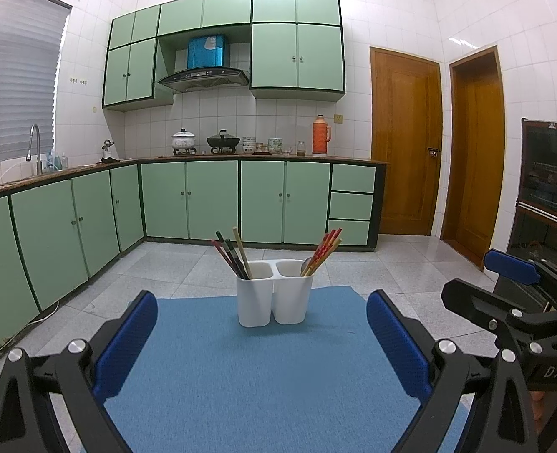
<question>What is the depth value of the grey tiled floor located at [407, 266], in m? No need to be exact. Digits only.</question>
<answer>1.88</answer>
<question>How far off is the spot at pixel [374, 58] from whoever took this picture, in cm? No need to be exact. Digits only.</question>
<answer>210</answer>
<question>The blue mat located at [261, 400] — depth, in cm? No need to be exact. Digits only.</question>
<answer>32</answer>
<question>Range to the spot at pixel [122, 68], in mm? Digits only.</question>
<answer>1767</answer>
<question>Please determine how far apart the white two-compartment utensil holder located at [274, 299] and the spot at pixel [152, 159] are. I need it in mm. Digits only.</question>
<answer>1958</answer>
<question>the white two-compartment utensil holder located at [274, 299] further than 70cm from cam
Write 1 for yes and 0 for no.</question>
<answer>0</answer>
